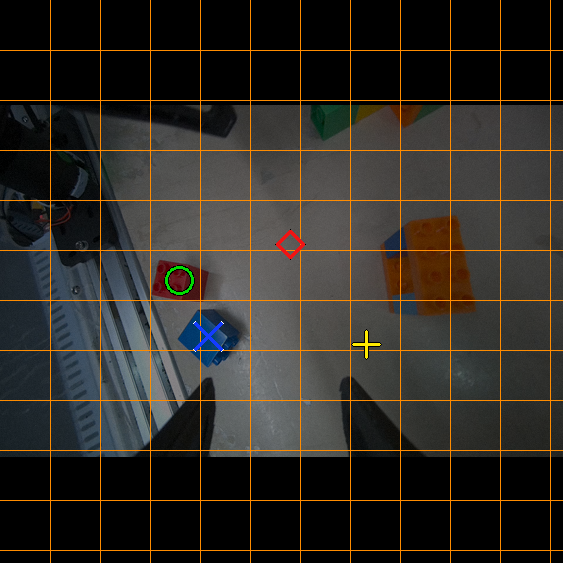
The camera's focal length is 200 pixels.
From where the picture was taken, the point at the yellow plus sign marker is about 8 in away.
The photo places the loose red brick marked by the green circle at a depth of 7 in.
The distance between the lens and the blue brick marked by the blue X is 7 in.
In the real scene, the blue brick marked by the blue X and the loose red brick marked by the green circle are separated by 2 in, point to point.
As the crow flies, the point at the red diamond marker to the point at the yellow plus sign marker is 5 in.
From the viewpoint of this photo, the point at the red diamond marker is 8 in away.
